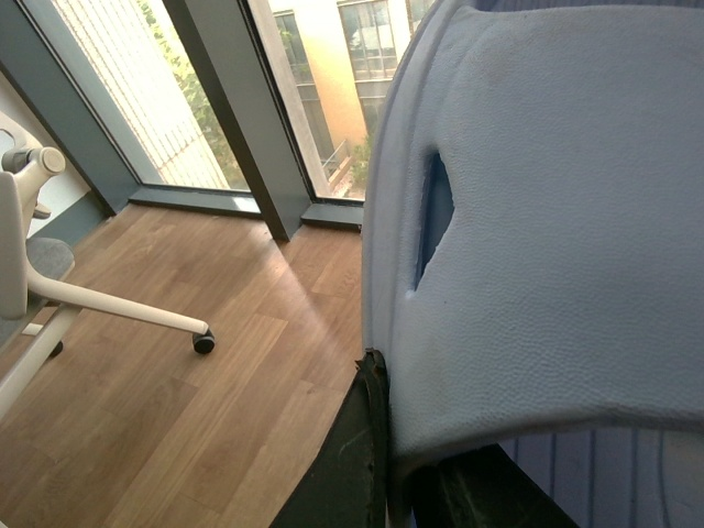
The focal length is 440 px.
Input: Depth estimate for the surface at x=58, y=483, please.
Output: roughly 83.0 centimeters
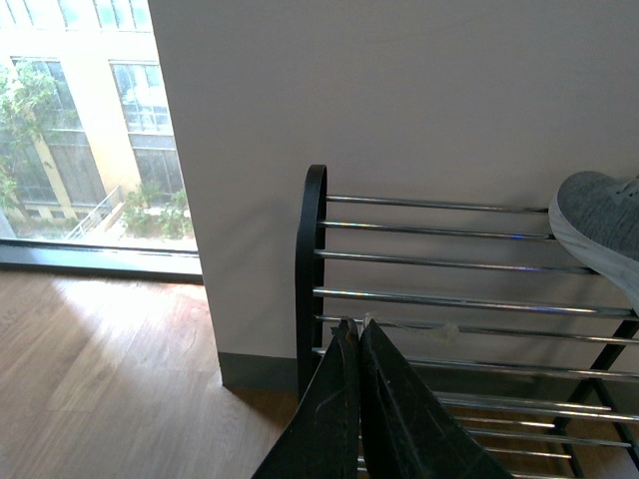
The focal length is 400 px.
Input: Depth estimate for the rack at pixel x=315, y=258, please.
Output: roughly 36.5 centimeters
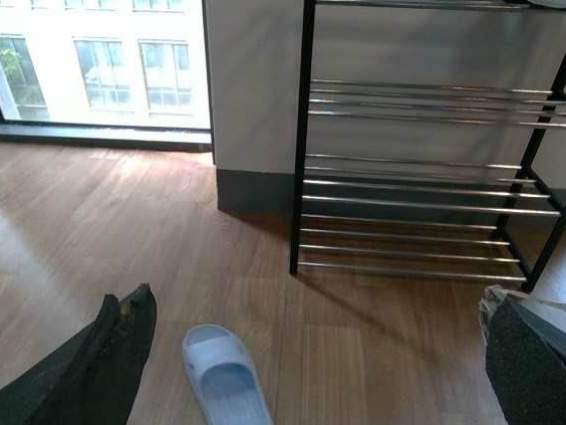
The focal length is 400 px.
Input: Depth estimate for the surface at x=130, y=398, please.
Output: roughly 8.6 centimeters
